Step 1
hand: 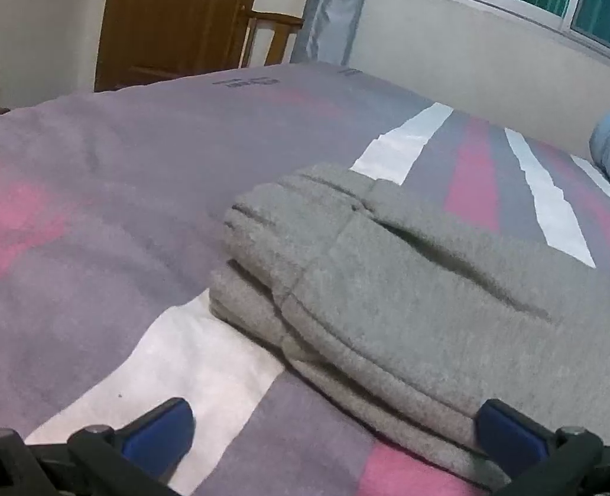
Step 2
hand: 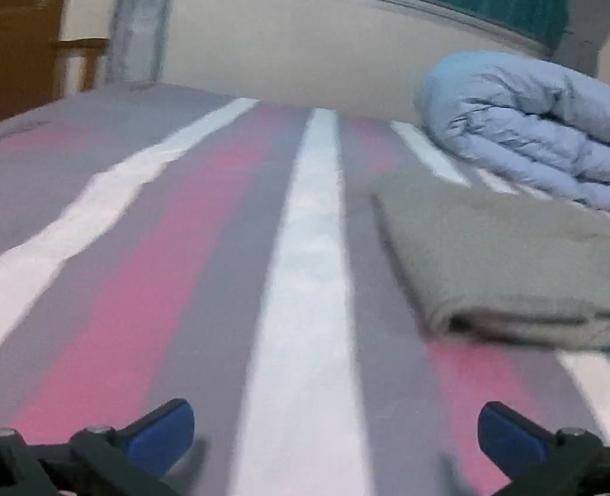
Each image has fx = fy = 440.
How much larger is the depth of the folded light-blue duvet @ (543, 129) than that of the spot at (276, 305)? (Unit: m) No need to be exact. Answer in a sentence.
Subtracting the depth of the spot at (276, 305) from that of the folded light-blue duvet @ (543, 129) gives 0.50m.

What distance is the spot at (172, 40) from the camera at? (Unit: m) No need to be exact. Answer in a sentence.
From the lens, the spot at (172, 40) is about 1.45m away.

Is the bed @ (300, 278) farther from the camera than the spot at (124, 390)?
Yep.

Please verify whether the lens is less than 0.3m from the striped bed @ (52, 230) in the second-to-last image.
Yep.

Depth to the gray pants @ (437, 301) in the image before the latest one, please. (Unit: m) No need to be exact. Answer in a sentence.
Seen from the camera, the gray pants @ (437, 301) in the image before the latest one lies at a depth of 0.20m.

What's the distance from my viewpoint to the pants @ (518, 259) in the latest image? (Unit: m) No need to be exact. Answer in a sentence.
Measured from the camera, the pants @ (518, 259) in the latest image is 0.30m away.

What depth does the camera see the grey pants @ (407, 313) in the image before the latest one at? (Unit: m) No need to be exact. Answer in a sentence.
The camera sees the grey pants @ (407, 313) in the image before the latest one at a depth of 0.18m.

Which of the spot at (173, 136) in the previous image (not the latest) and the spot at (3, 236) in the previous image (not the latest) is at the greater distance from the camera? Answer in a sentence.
Of the two, the spot at (173, 136) in the previous image (not the latest) and the spot at (3, 236) in the previous image (not the latest), the farther is the spot at (173, 136) in the previous image (not the latest).

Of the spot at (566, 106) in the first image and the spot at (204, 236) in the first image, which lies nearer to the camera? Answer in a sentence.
Between the spot at (204, 236) in the first image and the spot at (566, 106) in the first image, the nearer to the camera turns out to be the spot at (204, 236) in the first image.

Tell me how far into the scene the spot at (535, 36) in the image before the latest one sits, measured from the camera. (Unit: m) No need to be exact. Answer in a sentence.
The spot at (535, 36) in the image before the latest one lies at roughly 1.35m from the camera.

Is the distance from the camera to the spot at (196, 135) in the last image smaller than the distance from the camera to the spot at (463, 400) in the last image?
Nope.

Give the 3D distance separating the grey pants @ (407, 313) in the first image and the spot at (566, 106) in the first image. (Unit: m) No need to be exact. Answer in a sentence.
Measured point to point, the grey pants @ (407, 313) in the first image and the spot at (566, 106) in the first image are 1.64m apart.

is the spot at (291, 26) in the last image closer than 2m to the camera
Yep.

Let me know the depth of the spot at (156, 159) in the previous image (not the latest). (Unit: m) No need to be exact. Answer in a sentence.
The spot at (156, 159) in the previous image (not the latest) appears at a camera distance of 0.32m.

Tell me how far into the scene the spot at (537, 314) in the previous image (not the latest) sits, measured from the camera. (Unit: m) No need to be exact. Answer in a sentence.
Along the camera's viewing axis, the spot at (537, 314) in the previous image (not the latest) is 0.21m out.

